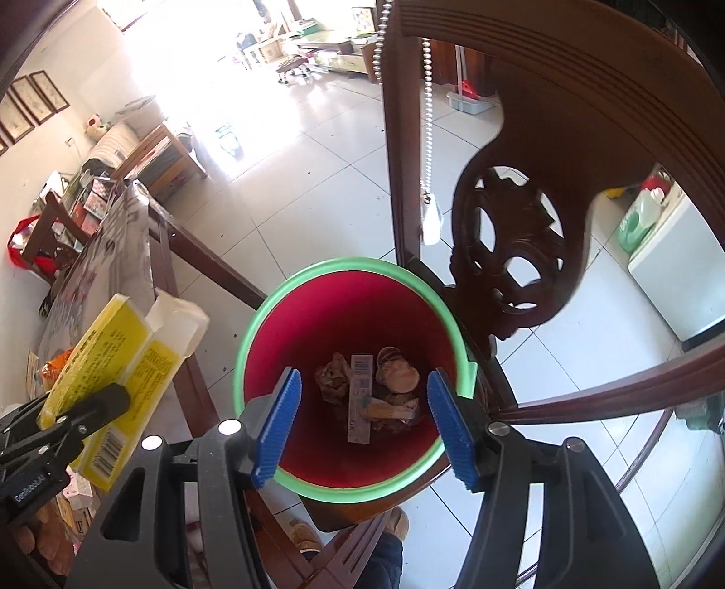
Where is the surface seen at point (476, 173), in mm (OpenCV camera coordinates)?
(115, -133, 243)

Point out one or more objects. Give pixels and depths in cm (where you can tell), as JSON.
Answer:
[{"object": "carton", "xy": [104, 362]}, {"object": "white-and-blue wrapper", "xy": [360, 399], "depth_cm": 44.2}, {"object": "beaded cord", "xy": [428, 136]}]

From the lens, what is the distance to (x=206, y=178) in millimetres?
1730

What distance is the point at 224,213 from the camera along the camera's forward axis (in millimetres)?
1479

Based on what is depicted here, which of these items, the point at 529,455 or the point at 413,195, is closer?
the point at 529,455

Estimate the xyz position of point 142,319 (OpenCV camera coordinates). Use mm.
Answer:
(-139, 9, 135)

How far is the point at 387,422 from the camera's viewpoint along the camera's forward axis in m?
0.422

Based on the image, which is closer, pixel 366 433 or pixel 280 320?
pixel 280 320

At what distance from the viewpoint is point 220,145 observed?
1838 mm

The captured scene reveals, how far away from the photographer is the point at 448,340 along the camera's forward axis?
27.2 centimetres

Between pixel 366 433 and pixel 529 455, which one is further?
pixel 366 433

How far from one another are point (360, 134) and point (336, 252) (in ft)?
2.912

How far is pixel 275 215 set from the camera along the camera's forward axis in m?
1.348

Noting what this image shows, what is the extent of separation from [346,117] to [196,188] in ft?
4.042

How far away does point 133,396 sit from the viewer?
0.120 metres

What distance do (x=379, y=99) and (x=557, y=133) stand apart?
2.034 metres

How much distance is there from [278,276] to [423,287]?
3.308 ft

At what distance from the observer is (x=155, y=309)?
0.157 m
